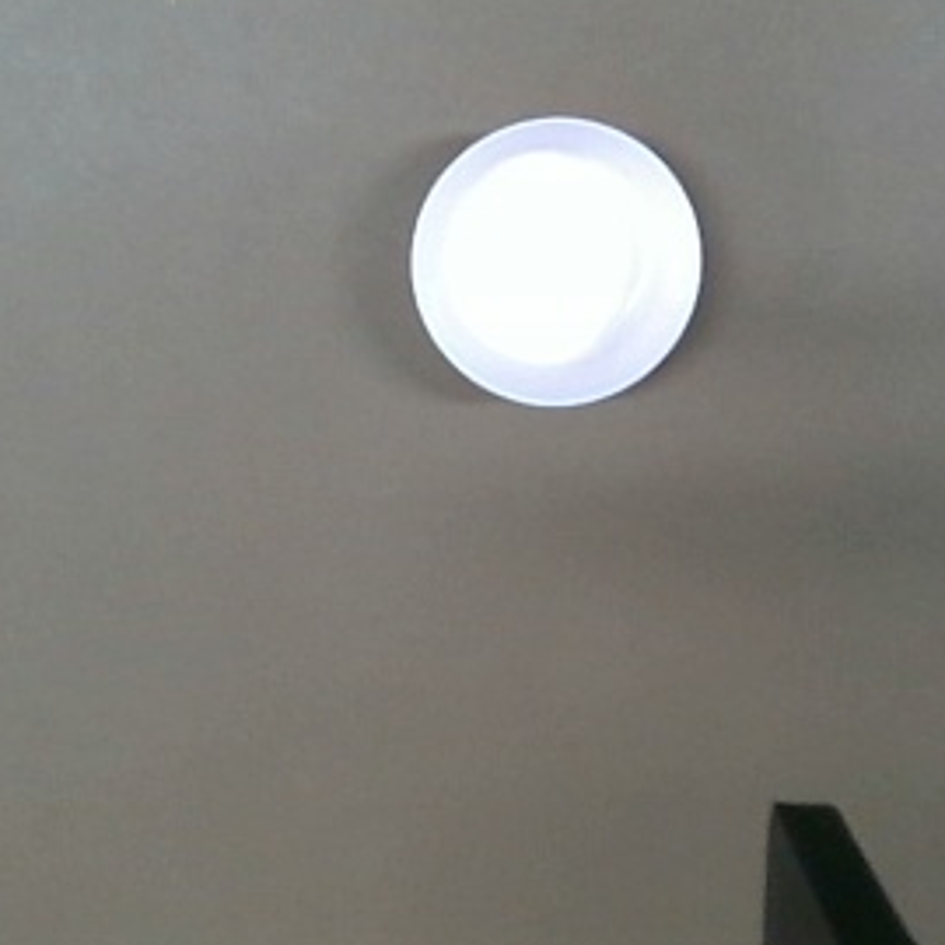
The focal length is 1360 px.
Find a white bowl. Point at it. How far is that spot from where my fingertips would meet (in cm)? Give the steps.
Where the fingertips would meet: pixel (370, 881), depth ≈ 16.4 cm
White bowl: pixel (554, 260), depth ≈ 60.1 cm
Ahead = object depth - fingertip depth = 60.1 - 16.4 = 43.7 cm
Right of the fingertips ≈ 5.4 cm
Down from the fingertips ≈ -11.0 cm
Straight-line distance = √(ahead² + right² + down²) = √(43.7² + 5.4² + (-11.0)²) = 45.4 cm
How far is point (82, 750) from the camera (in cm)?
62.7
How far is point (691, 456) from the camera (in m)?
0.612
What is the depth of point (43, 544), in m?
0.614
